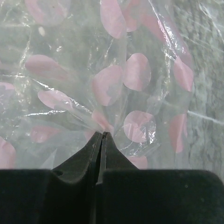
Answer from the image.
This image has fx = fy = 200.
further back: point <194, 153> or the bag located at <67, 84> = point <194, 153>
further back: point <1, 85> or point <149, 163> = point <149, 163>
foreground pick, point <167, 94> vs point <220, 127> = point <167, 94>
